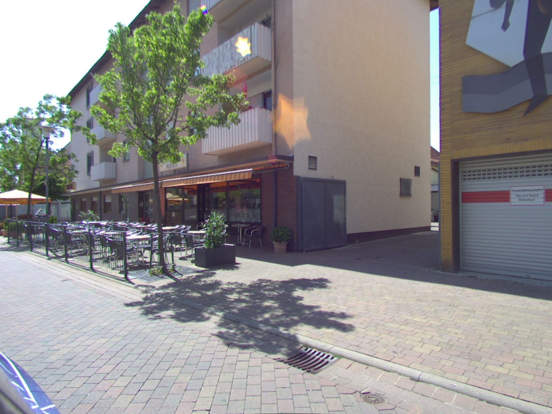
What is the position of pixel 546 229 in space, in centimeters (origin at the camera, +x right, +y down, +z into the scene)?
(520, 43, 636)

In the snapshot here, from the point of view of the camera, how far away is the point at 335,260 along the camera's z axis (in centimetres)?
958

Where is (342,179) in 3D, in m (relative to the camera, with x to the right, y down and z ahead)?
(2.56, -1.02, 13.04)

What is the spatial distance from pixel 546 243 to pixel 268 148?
28.1ft

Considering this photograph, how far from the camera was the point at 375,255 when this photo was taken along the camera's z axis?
10299 mm

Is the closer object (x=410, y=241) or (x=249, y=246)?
(x=249, y=246)

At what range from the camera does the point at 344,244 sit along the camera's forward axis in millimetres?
12810

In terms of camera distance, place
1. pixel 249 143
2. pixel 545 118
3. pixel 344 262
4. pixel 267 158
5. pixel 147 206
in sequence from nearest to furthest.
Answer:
pixel 545 118
pixel 344 262
pixel 267 158
pixel 249 143
pixel 147 206

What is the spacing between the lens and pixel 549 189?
6.34 metres

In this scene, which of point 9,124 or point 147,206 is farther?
point 147,206

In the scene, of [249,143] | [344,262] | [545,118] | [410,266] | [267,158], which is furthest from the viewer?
[249,143]

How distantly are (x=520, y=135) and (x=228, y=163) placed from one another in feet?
34.2

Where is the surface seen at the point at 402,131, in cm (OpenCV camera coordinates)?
(600, -346, 1605)

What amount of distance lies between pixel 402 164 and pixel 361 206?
385cm

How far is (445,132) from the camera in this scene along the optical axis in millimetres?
7529

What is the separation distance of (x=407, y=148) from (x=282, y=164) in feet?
25.7

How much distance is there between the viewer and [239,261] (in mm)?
9879

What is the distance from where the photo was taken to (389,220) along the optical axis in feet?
49.9

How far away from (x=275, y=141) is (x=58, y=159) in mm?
11230

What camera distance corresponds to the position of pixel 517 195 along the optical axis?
6.74 meters

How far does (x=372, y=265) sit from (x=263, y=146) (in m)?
6.01

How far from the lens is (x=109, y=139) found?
2514 cm

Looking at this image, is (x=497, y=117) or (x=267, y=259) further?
(x=267, y=259)
